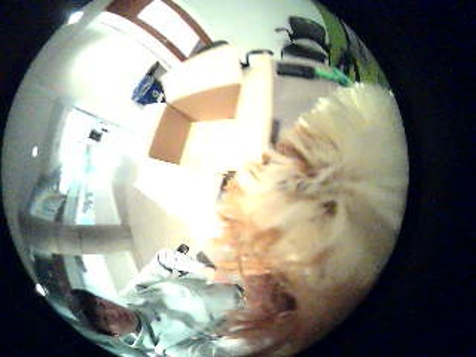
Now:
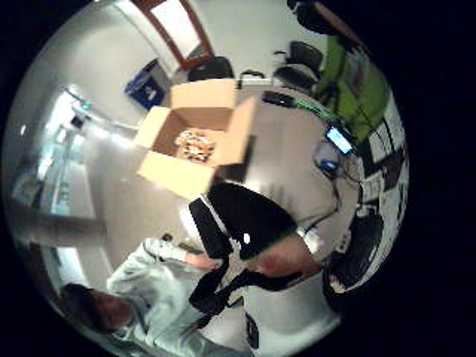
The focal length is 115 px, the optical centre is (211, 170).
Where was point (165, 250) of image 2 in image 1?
[181, 263]
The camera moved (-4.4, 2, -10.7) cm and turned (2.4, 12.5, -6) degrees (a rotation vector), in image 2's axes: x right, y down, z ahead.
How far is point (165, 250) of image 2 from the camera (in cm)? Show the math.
Match in image 1: (181, 263)
Lens distortion: too large to triangulate
Depth ≈ 45.6 cm
